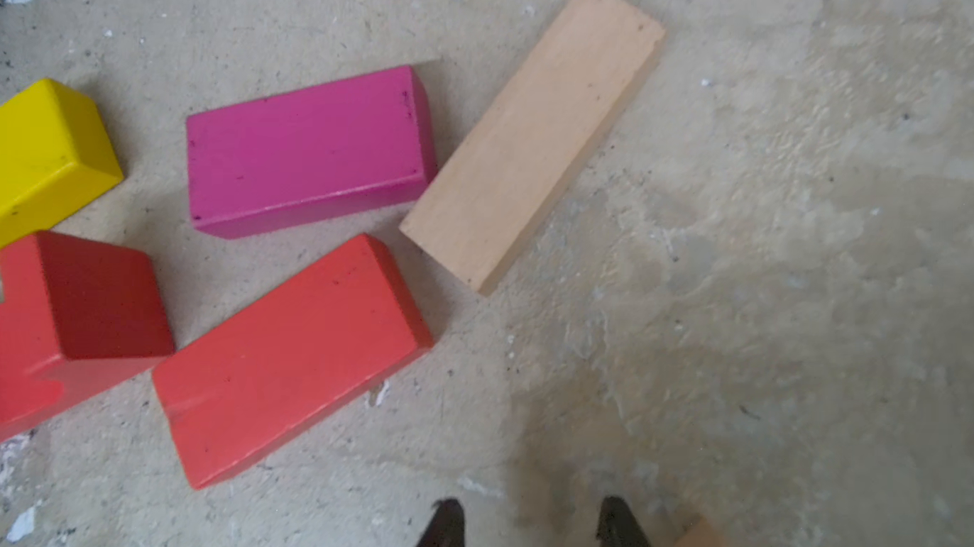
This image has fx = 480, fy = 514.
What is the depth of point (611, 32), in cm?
11.8
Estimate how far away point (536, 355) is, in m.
0.121
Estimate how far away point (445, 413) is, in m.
0.121
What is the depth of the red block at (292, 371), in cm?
11.1
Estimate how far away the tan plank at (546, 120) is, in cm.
11.2
